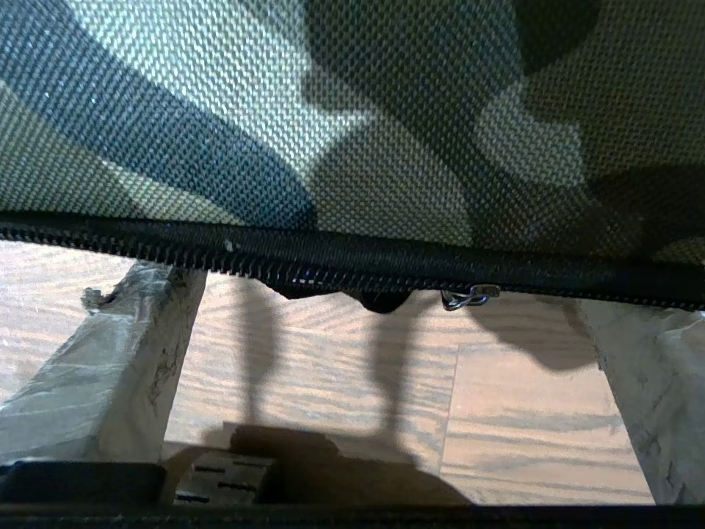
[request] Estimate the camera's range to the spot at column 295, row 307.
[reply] 30.8 centimetres
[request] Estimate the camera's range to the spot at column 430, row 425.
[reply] 33.1 centimetres
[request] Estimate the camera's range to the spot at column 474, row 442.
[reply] 33.1 centimetres
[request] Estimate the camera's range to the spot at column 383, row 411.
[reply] 33.2 centimetres
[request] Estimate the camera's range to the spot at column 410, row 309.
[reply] 29.4 centimetres
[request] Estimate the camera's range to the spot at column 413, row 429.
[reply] 33.4 centimetres
